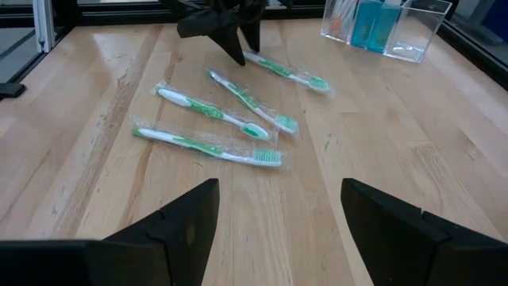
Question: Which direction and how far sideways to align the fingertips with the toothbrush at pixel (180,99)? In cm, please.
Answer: Left 11.1cm

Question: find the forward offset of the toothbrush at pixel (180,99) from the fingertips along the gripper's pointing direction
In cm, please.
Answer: 24.3cm

